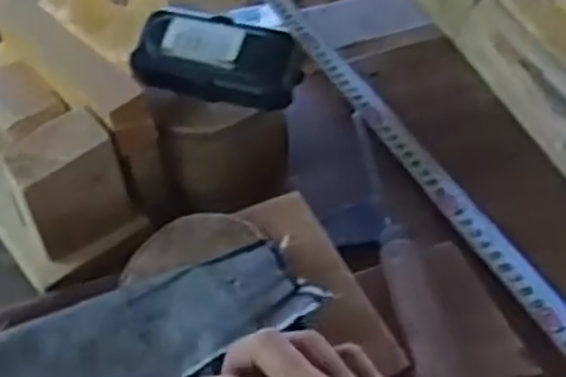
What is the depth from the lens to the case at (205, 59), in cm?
48.5
